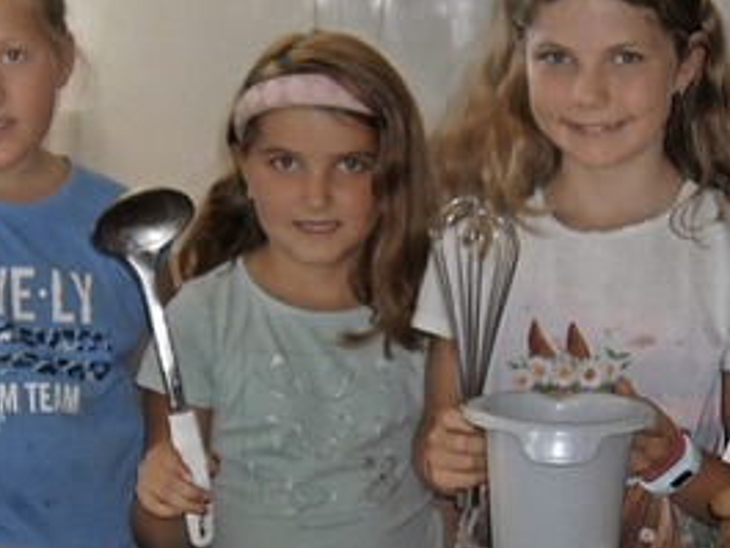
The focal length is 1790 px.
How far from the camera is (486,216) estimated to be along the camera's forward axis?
1.61m

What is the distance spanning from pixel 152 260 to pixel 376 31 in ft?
4.87

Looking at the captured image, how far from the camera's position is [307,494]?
1.54 m

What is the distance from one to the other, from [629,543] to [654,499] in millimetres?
44

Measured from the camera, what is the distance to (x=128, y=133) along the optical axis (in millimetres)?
2859

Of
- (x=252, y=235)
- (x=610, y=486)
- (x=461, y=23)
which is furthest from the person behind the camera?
(x=461, y=23)

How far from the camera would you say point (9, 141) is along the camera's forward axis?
1465mm

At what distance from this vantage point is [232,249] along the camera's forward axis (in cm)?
173

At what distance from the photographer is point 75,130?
2850 mm

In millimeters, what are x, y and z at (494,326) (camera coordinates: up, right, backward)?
(-42, 104, -1451)

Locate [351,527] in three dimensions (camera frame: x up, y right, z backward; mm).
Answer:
(-215, -12, -1526)

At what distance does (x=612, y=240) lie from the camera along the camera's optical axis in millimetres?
1590

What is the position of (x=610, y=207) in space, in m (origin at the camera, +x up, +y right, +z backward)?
(0.06, 0.22, -1.62)

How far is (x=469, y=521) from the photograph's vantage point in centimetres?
155

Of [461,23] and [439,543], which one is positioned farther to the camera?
[461,23]

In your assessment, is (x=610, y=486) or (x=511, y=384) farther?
(x=511, y=384)

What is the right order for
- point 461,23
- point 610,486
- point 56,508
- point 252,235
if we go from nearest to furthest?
point 610,486 → point 56,508 → point 252,235 → point 461,23

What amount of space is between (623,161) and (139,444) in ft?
1.63

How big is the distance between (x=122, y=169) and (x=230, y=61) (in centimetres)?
25

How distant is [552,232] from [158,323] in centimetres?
44

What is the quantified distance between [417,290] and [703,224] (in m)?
0.26

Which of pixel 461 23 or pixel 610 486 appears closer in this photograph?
pixel 610 486

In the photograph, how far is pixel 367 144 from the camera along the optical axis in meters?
1.65
